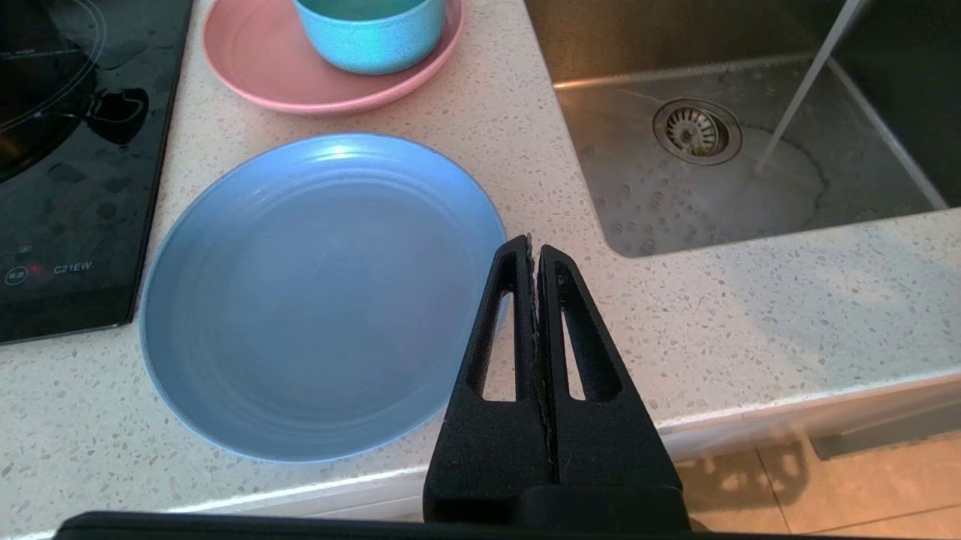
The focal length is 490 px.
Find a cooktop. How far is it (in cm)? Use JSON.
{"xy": [91, 51], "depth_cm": 39.5}
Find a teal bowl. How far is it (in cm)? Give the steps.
Location: (372, 36)
Opposite edges: (308, 37), (439, 37)
Size in the image = 439 − 308 = 131 px
Real size ≈ 9.5 cm
Depth = focal length × real size / size in the image = 490 × 9.5 / 131 = 35.5 cm
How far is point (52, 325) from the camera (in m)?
0.287
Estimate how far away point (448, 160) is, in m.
0.307
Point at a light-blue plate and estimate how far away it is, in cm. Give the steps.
Location: (318, 274)
Opposite edges: (255, 457), (370, 134)
Size in the image = √((370 − 255)² + (457 − 134)²) = 343 px
Real size ≈ 20.4 cm
Depth = focal length × real size / size in the image = 490 × 20.4 / 343 = 29.1 cm
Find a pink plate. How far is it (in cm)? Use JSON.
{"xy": [265, 61], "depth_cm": 38.8}
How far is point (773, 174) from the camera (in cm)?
62.9
